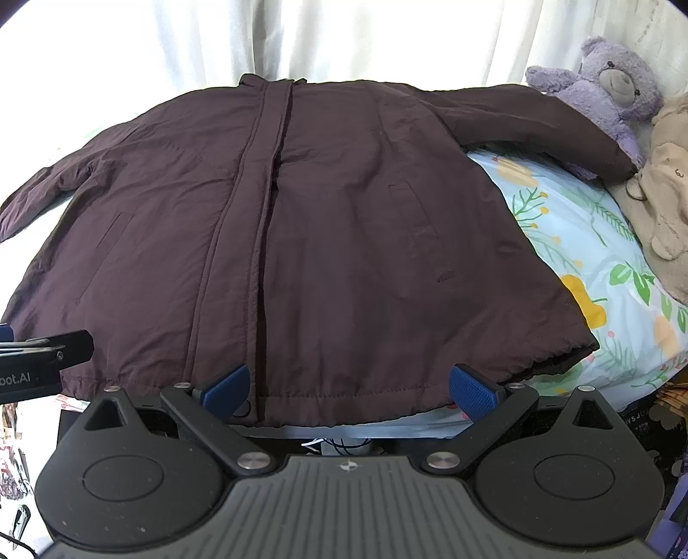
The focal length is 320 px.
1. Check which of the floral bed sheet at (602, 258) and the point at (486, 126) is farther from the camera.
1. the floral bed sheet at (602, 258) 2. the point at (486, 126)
2
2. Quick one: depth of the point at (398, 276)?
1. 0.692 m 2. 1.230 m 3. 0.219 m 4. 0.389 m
3
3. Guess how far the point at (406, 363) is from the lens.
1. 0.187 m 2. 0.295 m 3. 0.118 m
1
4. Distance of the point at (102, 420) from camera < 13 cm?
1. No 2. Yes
2
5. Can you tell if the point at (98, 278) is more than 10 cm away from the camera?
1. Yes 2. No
1
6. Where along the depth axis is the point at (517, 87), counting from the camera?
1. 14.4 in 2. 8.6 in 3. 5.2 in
1
